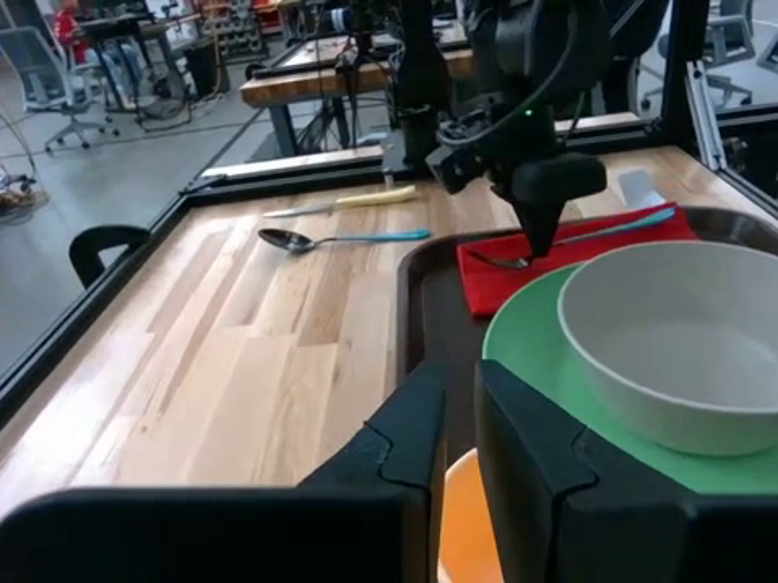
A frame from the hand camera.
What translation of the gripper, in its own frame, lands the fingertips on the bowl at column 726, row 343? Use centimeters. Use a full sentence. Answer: It's 21.2 cm right, 10.5 cm down and 24.7 cm forward in the gripper's frame.
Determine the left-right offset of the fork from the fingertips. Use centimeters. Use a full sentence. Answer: Centering the tool tip on the fork calls for a sideways translation of 8.4 cm right.
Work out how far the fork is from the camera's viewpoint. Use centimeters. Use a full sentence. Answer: From where the picture was taken, the fork is about 52.2 cm away.
